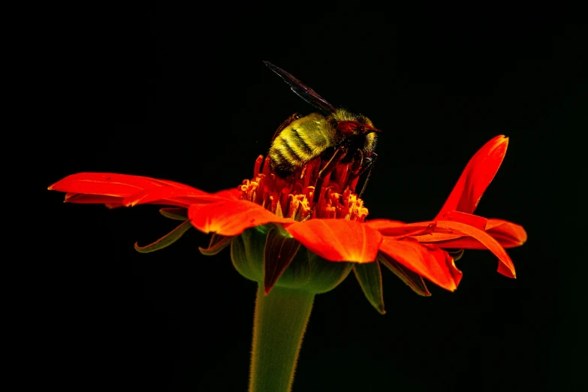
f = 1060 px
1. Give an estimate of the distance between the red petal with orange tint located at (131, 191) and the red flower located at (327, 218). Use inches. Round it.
1 inch
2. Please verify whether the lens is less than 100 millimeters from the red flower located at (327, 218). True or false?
false
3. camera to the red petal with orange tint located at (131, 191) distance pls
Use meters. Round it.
0.15 meters
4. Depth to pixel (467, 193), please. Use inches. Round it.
6 inches
